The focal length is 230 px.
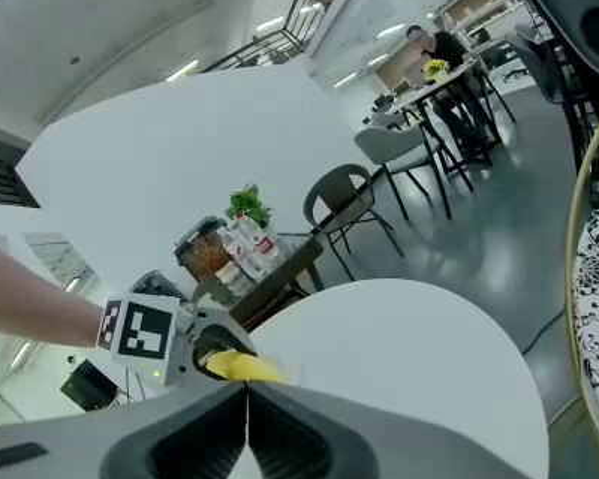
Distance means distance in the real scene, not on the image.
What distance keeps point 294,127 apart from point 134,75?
525.8cm

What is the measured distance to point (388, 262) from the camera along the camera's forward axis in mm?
1562

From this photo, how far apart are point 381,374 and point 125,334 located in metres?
0.253

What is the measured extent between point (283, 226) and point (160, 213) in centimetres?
147.4

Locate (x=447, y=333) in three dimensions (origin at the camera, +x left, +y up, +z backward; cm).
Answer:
(-14.8, -8.5, -19.9)

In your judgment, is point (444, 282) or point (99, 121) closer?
point (444, 282)

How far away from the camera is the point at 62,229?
1896mm

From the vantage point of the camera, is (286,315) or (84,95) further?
(84,95)

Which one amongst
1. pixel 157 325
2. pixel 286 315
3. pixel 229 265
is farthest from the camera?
pixel 229 265

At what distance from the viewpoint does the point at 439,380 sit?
0.536 feet

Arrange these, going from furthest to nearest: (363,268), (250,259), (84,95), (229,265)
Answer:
(84,95), (363,268), (229,265), (250,259)

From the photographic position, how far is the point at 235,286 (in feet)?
3.288

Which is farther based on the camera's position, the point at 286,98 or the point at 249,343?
the point at 286,98

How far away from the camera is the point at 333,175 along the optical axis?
1.778m

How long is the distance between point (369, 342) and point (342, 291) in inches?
5.13

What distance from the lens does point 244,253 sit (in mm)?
777

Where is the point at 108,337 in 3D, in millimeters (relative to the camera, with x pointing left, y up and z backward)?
(177, -89, -152)

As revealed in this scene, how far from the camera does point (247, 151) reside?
2642mm

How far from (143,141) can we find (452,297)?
3082 mm

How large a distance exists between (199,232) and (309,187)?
60.35 inches

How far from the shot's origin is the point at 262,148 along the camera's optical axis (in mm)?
2700

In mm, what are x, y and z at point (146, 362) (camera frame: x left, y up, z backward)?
(142, -115, -162)

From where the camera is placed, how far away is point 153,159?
2280 millimetres
